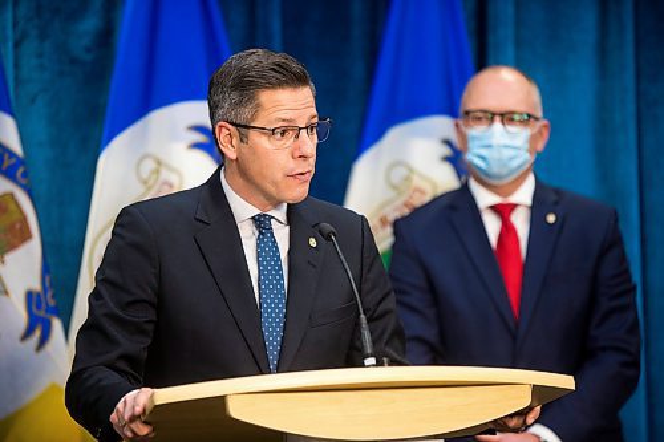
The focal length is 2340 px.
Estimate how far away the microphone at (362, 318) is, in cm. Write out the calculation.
Opposite edges: (326, 222), (373, 366)
True size across the line of sight ≈ 30.3 cm
Size in pixels = sqrt((373 - 326)^2 + (366 - 222)^2) = 151 px
Depth = focal length * true size / size in pixels = 2340 * 30.3 / 151 = 469.5 cm
